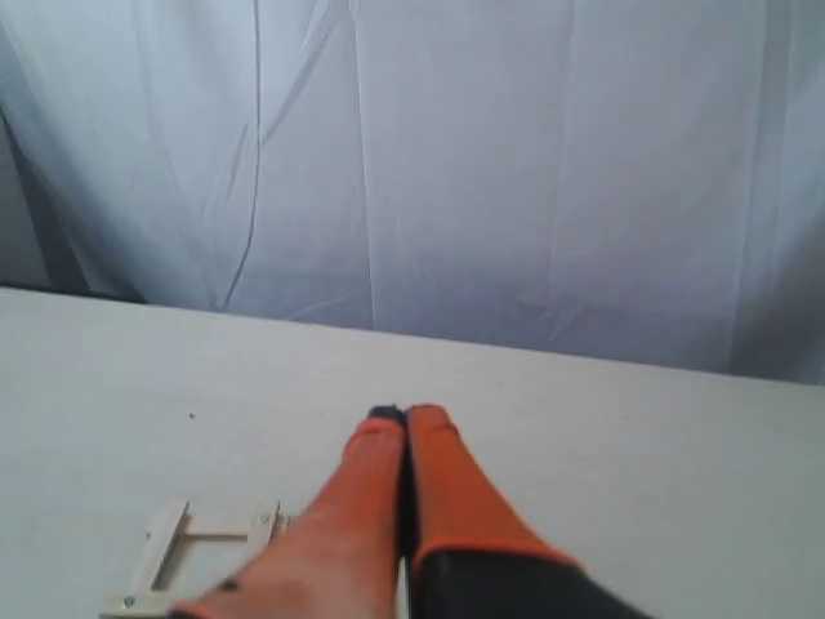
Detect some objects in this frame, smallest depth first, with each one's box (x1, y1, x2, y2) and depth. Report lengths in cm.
- wooden frame: [99, 500, 289, 619]; 46.3 cm
- white curtain: [0, 0, 825, 383]; 73.7 cm

